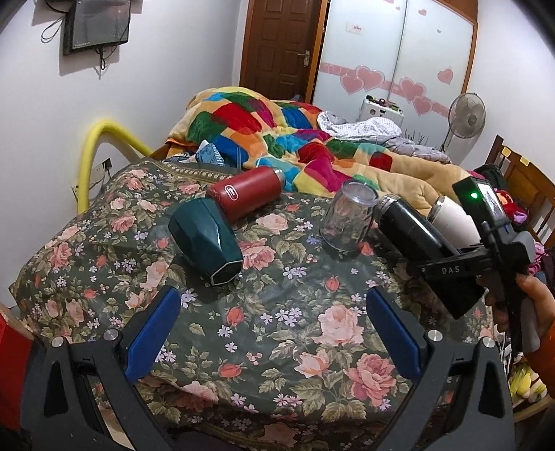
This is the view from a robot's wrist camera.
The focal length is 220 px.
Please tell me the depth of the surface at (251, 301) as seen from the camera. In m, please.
I'd estimate 0.245m.

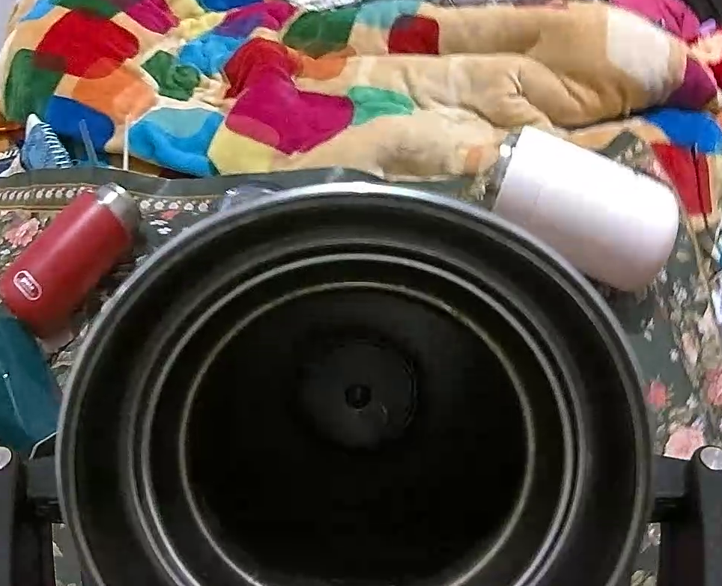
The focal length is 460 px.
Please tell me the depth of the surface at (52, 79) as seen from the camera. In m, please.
I'd estimate 0.514m.

